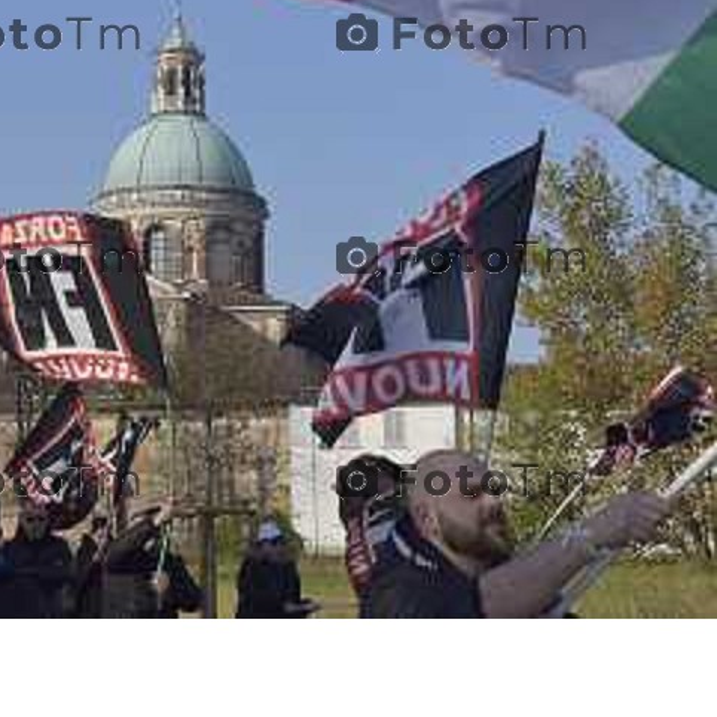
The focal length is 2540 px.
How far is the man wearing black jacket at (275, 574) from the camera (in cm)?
918.0
